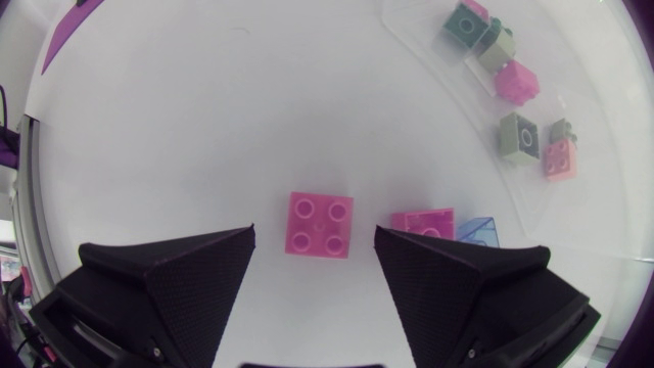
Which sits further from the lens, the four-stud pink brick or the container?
The container
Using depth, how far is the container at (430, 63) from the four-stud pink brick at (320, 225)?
14.5 cm
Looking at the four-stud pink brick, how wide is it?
3.1 cm
